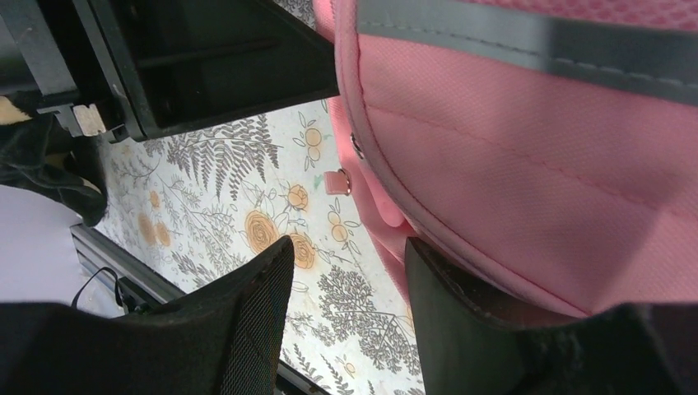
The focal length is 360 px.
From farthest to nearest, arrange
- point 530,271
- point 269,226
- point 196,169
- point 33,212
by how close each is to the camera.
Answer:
point 33,212, point 196,169, point 269,226, point 530,271

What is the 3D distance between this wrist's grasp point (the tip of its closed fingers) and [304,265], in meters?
0.112

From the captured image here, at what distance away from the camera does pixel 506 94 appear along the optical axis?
78 millimetres

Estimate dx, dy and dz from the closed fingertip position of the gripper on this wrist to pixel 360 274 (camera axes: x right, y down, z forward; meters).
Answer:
(0.006, 0.027, 0.072)

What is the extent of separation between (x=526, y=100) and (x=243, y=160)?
0.221 m

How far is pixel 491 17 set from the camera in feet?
0.241

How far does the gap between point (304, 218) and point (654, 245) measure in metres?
0.191

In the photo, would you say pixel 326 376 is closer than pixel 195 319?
No

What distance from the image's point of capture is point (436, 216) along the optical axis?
0.104m

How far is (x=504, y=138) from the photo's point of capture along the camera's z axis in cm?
8.3

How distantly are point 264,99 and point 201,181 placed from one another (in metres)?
0.197

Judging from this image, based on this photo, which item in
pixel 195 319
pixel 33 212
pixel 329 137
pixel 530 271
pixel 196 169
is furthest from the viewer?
pixel 33 212

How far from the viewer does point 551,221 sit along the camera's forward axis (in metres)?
0.084

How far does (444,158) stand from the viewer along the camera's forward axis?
0.095m

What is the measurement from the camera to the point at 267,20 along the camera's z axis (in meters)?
0.128

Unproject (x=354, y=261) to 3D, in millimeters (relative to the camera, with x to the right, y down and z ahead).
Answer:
(1, 37, 221)

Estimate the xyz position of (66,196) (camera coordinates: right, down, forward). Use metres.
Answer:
(-0.347, -0.007, 0.426)

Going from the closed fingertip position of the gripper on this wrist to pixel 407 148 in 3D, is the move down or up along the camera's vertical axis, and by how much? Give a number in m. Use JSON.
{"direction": "up", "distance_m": 0.033}

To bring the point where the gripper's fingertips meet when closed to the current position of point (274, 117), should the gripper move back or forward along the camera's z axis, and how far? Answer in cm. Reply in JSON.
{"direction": "forward", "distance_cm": 8.2}

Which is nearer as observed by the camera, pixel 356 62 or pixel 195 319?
pixel 195 319

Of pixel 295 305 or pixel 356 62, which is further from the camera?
pixel 295 305

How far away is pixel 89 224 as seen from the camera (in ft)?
1.557

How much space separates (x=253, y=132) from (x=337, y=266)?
0.356 ft

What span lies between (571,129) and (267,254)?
94mm

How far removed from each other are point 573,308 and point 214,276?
1.033 feet

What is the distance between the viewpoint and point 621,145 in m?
0.070

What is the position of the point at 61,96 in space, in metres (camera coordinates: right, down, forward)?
(-0.087, -0.031, 0.105)
